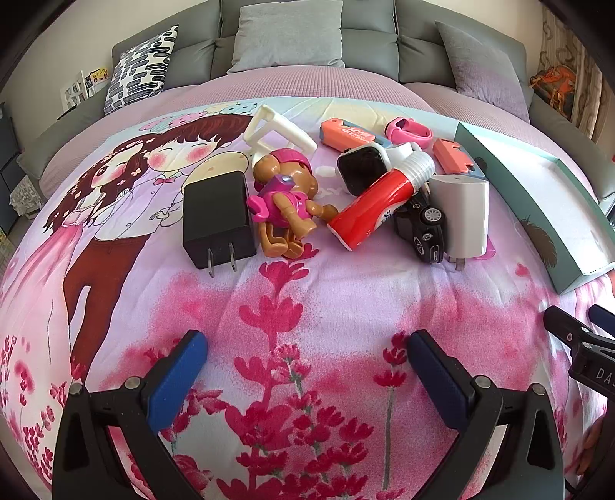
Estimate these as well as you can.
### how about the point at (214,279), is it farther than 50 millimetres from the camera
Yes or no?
Yes

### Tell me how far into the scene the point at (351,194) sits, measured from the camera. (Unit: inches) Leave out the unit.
6

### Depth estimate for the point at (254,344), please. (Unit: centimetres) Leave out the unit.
10

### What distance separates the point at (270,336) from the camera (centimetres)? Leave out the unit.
11

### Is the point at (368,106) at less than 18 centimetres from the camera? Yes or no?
No

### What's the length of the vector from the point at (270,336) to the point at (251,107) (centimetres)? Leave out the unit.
33

